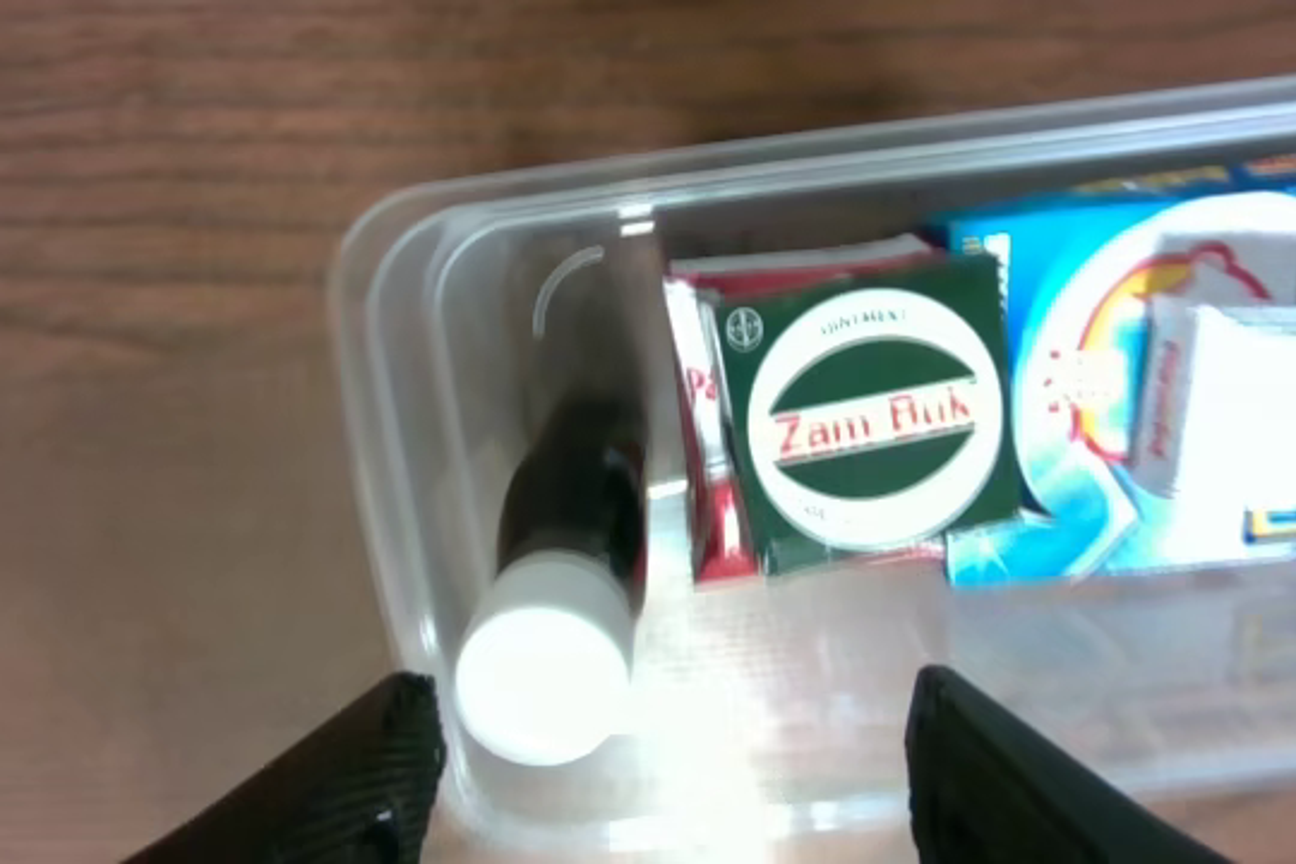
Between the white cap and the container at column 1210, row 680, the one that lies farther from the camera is the container.
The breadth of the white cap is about 28 mm.
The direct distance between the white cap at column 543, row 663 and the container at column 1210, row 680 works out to 252 mm.
